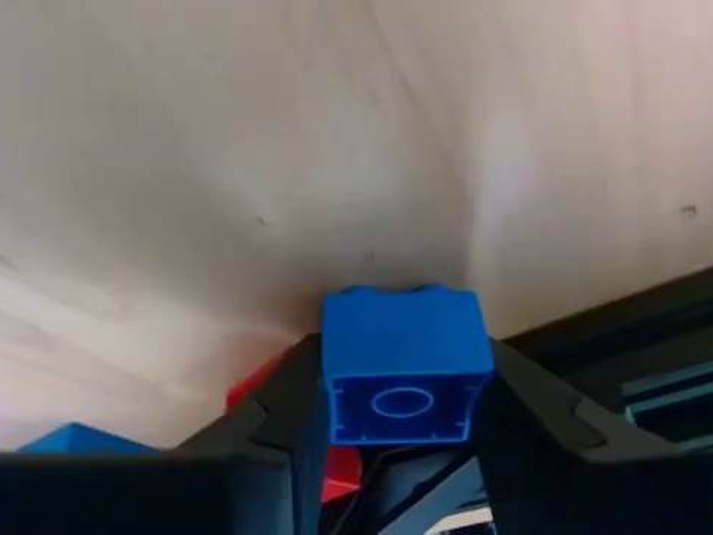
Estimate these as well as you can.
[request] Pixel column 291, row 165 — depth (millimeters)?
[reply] 77
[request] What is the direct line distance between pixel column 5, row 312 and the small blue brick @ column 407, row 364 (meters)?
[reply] 0.083
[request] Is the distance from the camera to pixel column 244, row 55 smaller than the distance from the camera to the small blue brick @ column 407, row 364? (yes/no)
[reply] Yes
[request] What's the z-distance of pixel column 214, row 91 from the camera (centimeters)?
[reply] 6.7
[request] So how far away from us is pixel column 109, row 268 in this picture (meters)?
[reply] 0.091
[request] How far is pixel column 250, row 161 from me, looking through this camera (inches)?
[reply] 3.0
